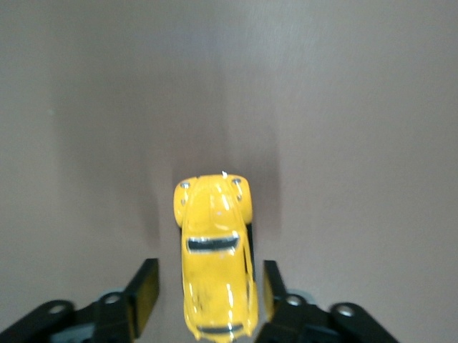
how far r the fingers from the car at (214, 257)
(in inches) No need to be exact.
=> 1
